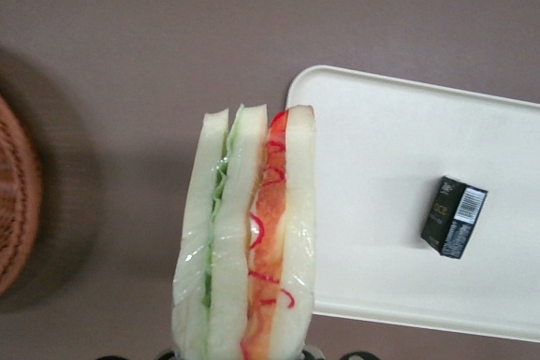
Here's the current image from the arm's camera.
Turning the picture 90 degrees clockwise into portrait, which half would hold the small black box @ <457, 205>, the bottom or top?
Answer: Bottom
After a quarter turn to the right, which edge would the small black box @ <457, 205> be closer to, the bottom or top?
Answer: Bottom
